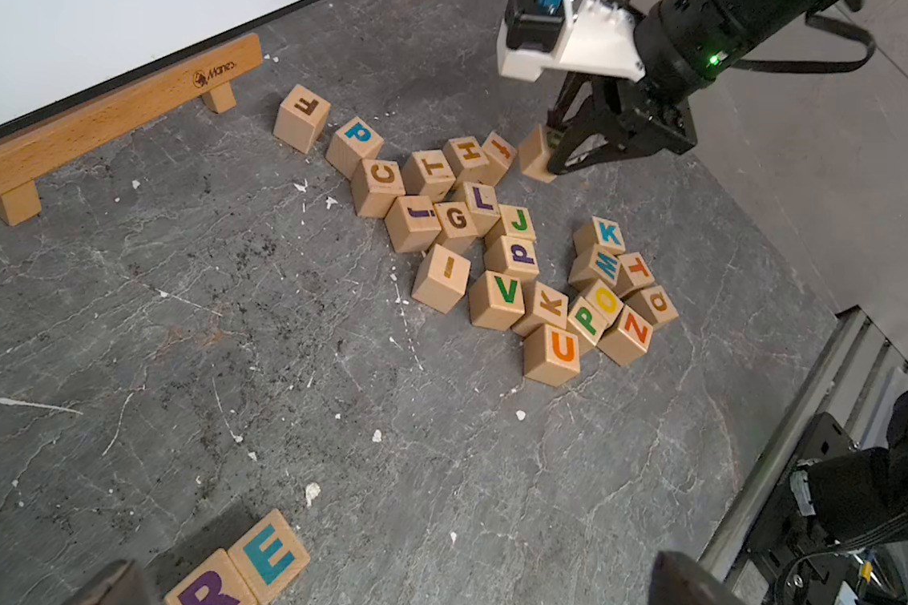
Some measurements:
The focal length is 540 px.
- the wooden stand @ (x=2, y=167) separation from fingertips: 281 mm
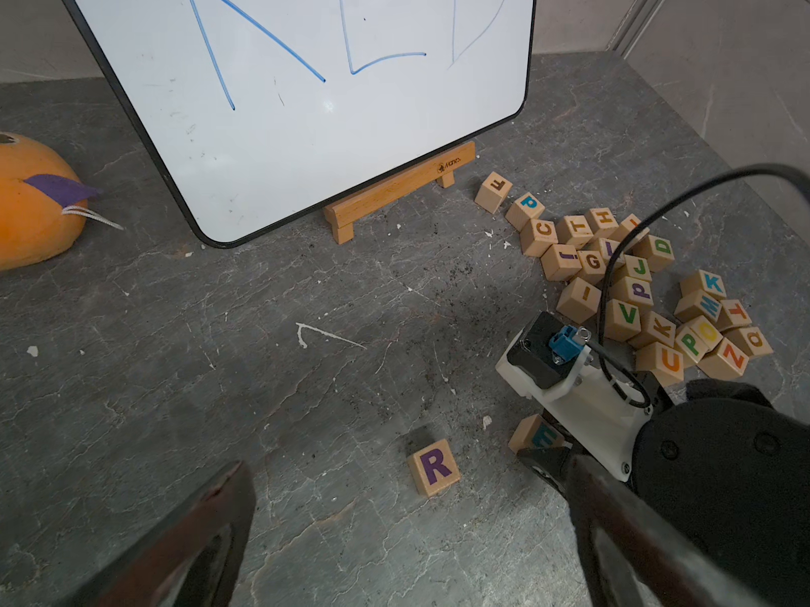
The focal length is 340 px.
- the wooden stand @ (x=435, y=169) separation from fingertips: 328 mm
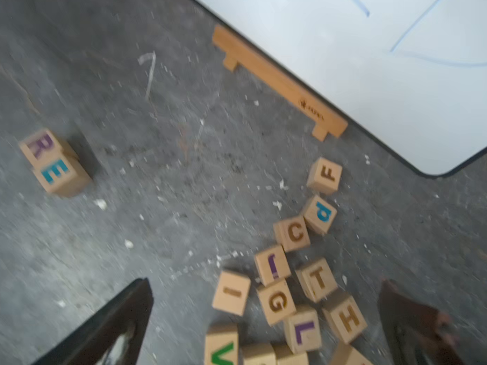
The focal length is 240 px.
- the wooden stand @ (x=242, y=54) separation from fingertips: 250 mm
